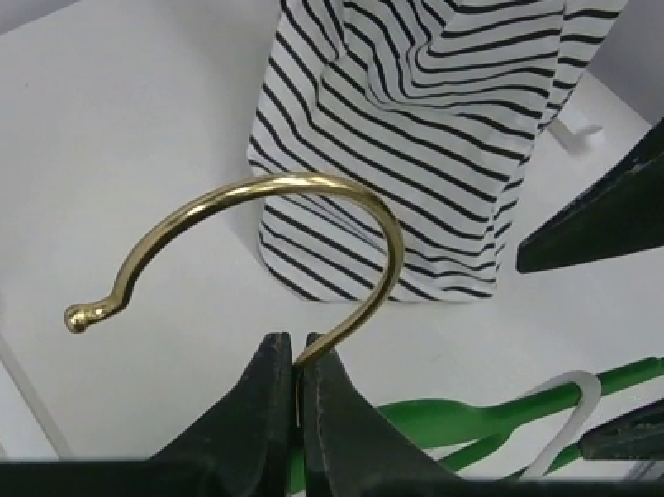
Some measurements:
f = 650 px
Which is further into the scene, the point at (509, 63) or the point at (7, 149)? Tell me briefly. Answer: The more distant is the point at (7, 149).
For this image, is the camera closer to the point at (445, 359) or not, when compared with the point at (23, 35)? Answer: yes
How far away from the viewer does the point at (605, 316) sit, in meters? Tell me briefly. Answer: Close to 0.611 m.
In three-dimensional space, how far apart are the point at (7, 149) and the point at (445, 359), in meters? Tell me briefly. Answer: The distance is about 0.447 m.
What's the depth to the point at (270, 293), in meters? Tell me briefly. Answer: The depth is 0.567 m.
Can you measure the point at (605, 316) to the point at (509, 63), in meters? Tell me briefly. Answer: 0.278 m or so.
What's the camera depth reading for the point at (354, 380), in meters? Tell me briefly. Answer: Close to 0.543 m.
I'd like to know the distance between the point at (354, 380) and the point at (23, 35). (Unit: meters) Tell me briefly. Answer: That's roughly 0.489 m.
